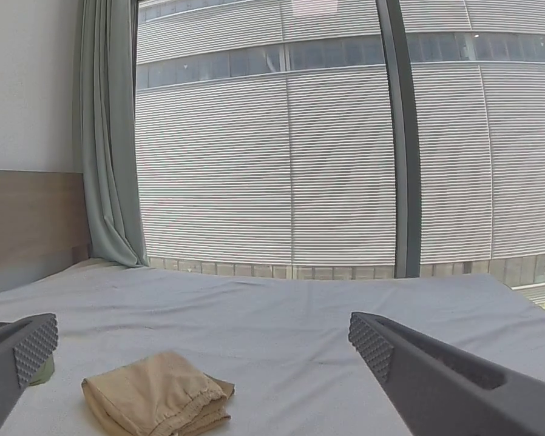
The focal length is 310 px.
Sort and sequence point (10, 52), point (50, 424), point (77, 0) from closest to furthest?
1. point (50, 424)
2. point (10, 52)
3. point (77, 0)

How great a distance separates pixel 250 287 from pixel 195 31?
4.545 ft

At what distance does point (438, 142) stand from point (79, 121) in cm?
180.7

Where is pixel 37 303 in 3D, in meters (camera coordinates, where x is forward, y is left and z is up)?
(0.903, 0.792, -0.335)

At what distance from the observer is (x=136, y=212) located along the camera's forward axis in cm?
150.5

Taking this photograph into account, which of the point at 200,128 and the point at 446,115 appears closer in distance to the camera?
the point at 446,115

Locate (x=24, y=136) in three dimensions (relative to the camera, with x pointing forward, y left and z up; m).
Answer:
(1.110, 1.119, 0.341)

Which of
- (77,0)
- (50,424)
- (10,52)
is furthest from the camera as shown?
(77,0)

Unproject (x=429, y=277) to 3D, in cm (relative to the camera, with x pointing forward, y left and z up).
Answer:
(138.3, -69.8, -27.5)

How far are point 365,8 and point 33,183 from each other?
189.0cm

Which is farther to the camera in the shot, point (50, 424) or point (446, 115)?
point (446, 115)

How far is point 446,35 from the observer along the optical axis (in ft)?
4.37

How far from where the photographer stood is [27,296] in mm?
935

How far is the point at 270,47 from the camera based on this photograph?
150.8 cm

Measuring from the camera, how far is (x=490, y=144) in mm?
1358

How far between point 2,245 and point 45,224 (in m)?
0.27

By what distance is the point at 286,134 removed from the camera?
154.2 cm

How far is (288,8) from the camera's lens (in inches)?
58.18

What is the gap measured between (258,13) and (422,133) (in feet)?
3.44

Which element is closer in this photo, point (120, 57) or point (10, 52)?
point (10, 52)

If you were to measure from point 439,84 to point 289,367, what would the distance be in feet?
4.48

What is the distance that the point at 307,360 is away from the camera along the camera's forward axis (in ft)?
2.54

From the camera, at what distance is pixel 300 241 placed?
5.199 feet
